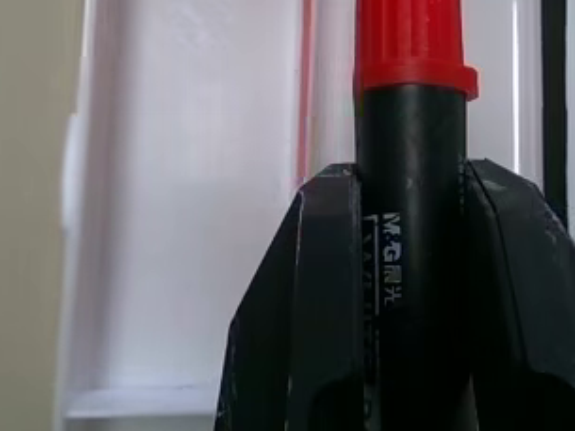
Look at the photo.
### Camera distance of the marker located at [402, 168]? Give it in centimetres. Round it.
11

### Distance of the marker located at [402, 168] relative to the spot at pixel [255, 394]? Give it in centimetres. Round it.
5

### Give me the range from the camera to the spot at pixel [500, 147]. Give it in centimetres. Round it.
14

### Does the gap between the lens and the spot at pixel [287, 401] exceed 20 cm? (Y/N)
N.

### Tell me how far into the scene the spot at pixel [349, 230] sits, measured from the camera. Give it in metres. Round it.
0.10

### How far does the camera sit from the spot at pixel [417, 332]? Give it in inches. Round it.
4

